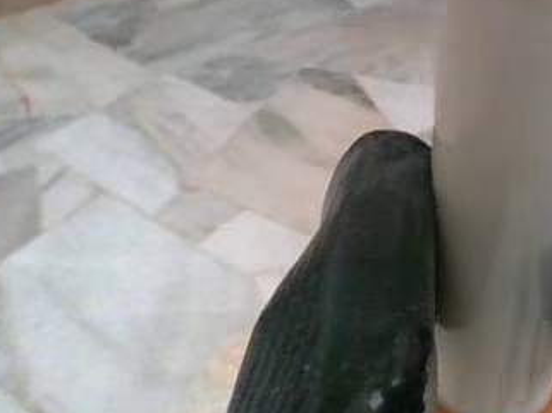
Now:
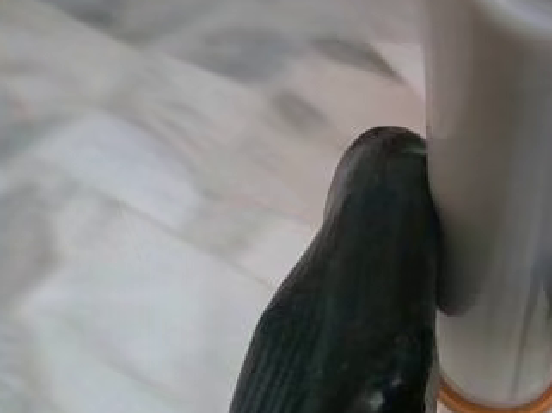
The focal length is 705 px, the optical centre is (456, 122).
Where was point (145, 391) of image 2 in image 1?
[99, 346]
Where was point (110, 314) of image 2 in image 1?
[79, 278]
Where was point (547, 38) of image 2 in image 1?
moved
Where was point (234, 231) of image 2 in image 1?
[204, 218]
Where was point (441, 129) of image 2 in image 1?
moved
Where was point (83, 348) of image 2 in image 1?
[49, 305]
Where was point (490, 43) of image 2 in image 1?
moved
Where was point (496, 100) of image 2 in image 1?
moved
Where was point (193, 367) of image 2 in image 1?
[147, 329]
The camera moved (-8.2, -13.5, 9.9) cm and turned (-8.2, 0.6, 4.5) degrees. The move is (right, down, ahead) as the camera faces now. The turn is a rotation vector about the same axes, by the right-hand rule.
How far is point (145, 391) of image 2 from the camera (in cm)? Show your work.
Match in image 1: (99, 346)
Lens distortion: small
Corrected for the turn = (99, 346) rotated by (8.2, -0.6, -4.5) degrees = (117, 266)
Shift in y = 266 - 391 = -125 px
Pixels from centre = 266 - 122 = 144 px
Depth = (focal length * move down - pixels from centre * move ahead) / shift = (705 * (-13.5) - 144 * 9.9) / (-125) = (-9517.5 - 1425.6) / (-125) = -10943.1 / (-125) = 87.5 cm
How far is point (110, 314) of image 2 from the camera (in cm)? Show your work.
Match in image 1: (79, 278)
Lens distortion: small
Corrected for the turn = (79, 278) rotated by (8.2, -0.6, -4.5) degrees = (88, 204)
Shift in y = 204 - 314 = -110 px
Pixels from centre = 204 - 122 = 82 px
Depth = (focal length * move down - pixels from centre * move ahead) / shift = (705 * (-13.5) - 82 * 9.9) / (-110) = (-9517.5 - 811.8) / (-110) = -10329.3 / (-110) = 93.9 cm
